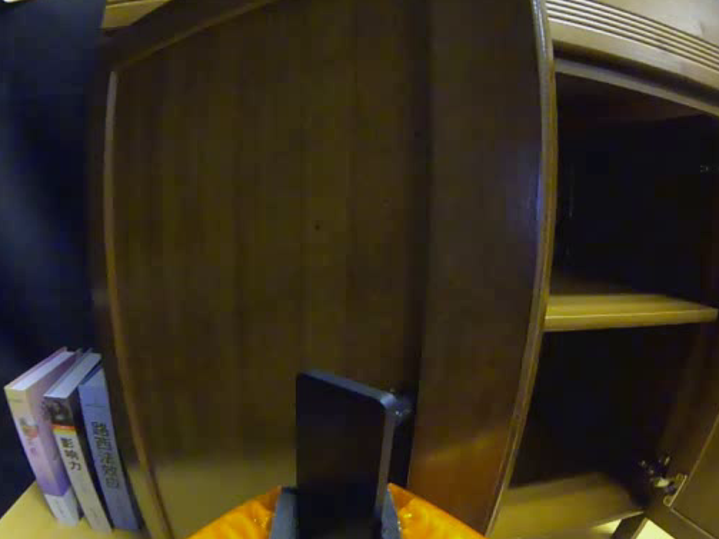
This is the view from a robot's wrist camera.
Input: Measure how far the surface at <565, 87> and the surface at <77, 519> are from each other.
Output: 32.7 inches.
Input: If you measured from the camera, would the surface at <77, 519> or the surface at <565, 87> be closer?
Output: The surface at <565, 87>.
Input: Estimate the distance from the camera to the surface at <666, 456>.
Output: 15.7 inches.
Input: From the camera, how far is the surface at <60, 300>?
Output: 27.0 inches.
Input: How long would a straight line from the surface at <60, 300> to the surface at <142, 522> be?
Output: 17.9 inches.
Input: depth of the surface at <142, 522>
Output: 19.2 inches.
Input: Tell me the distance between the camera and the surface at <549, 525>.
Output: 16.4 inches.
